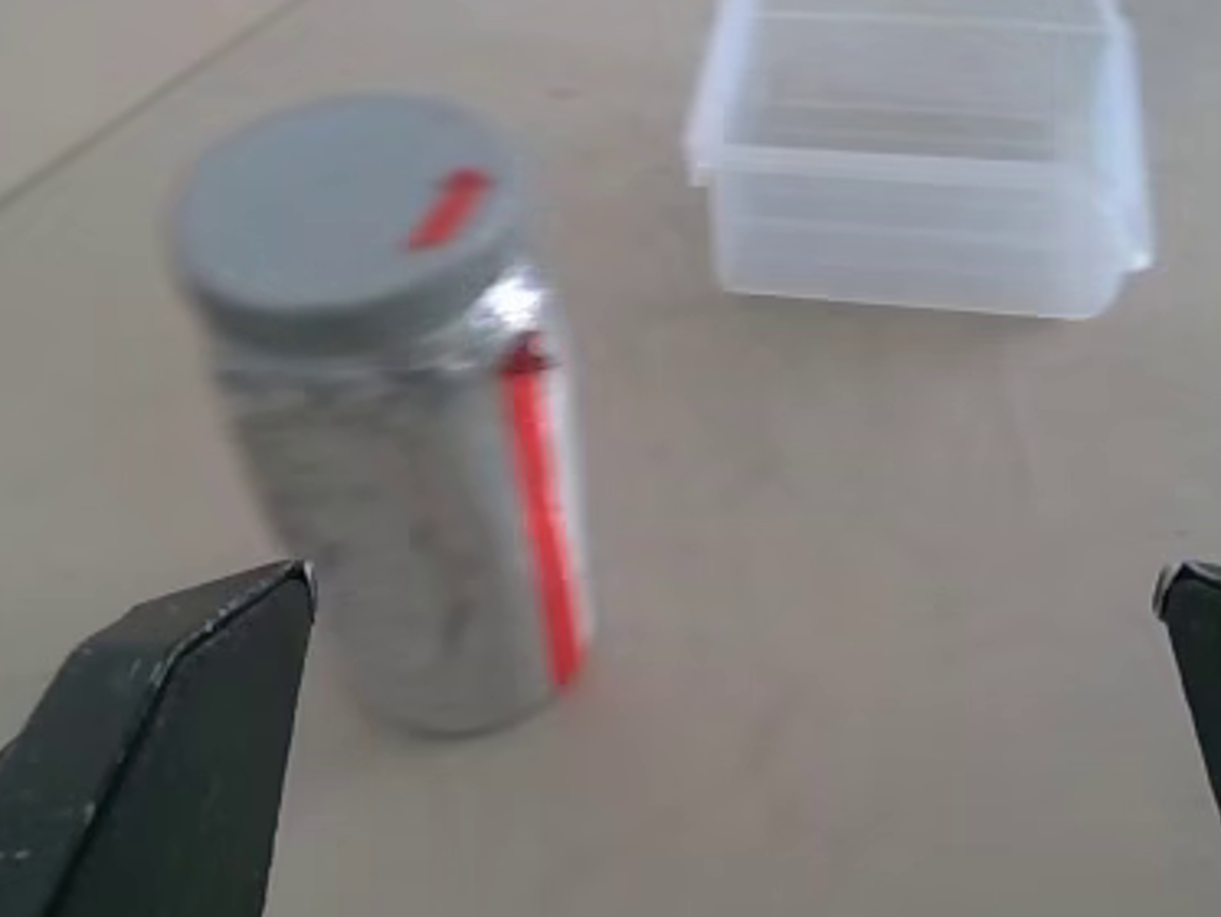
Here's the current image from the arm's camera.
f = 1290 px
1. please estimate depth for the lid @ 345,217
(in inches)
Roughly 6.6 in.
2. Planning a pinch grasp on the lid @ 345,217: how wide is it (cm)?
Roughly 4.5 cm.
